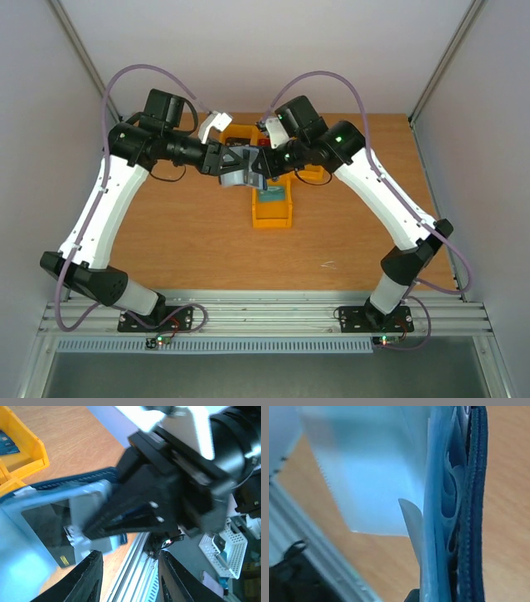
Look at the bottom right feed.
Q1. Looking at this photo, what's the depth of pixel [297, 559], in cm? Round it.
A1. 59 cm.

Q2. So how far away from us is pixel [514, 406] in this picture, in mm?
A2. 417 mm.

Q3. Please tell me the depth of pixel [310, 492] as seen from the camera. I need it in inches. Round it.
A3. 24 in.

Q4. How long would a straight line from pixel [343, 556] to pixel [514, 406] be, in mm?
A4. 348 mm.

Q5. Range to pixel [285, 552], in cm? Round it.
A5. 61 cm.

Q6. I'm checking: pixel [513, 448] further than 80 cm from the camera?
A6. Nope.

